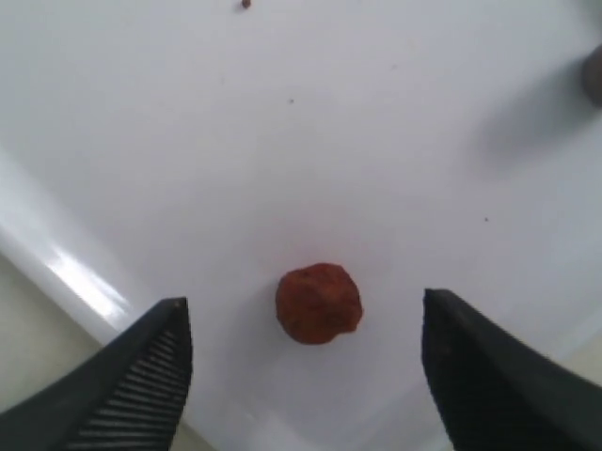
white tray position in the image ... column 310, row 123
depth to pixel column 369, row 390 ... 16 cm
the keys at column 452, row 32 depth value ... no keys in this image
